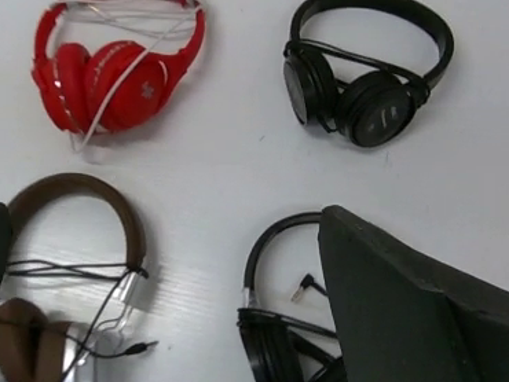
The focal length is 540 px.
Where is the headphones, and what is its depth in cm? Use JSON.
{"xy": [370, 110], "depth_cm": 45.7}
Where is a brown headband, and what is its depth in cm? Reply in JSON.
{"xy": [50, 188], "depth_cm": 52.3}
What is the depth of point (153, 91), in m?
0.511
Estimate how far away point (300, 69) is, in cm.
47.2
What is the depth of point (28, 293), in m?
0.503
